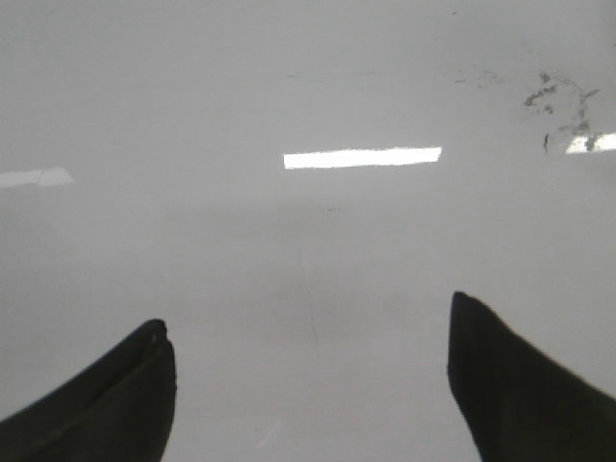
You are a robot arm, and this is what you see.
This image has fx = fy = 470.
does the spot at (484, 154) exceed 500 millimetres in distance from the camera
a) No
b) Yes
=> a
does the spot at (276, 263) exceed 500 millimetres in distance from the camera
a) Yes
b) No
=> b
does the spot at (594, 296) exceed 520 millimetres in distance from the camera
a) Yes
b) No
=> b
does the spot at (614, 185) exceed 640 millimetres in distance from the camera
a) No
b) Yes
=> a
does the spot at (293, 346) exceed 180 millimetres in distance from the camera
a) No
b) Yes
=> b
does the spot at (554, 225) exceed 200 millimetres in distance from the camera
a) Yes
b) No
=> a
